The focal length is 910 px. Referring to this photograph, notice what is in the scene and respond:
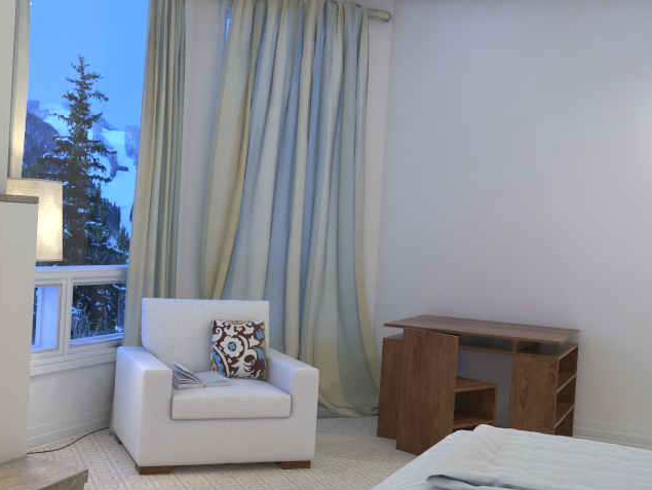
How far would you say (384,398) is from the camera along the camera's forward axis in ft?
15.7

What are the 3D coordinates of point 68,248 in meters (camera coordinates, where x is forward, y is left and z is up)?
(4.36, 1.25, -0.01)

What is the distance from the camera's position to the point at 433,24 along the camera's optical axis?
216 inches

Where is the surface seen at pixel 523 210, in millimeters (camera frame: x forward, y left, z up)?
(5282, -1132, 200)

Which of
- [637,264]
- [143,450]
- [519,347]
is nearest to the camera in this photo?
[143,450]

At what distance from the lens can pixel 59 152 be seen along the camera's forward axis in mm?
4253

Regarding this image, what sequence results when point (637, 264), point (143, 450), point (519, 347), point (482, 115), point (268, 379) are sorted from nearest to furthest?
point (143, 450), point (268, 379), point (519, 347), point (637, 264), point (482, 115)

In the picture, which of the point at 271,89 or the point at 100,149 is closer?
the point at 100,149

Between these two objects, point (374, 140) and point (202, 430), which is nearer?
point (202, 430)

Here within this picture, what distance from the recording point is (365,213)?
5578mm

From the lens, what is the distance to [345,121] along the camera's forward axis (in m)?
5.37

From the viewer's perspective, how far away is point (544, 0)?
5244 millimetres

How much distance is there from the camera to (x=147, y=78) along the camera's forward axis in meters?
4.64

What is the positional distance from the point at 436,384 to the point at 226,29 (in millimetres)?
2376

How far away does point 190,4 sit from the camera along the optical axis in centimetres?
510

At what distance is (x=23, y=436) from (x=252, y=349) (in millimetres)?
1245

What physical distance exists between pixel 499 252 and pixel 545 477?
3.34 metres

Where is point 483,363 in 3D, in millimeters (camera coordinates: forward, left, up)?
(5362, -919, -692)

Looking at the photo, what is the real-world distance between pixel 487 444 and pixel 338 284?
318cm

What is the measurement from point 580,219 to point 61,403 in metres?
2.97

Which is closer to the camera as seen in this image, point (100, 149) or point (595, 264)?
point (100, 149)

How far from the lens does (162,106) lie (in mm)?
4718

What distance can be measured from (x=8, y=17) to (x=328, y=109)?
93.5 inches
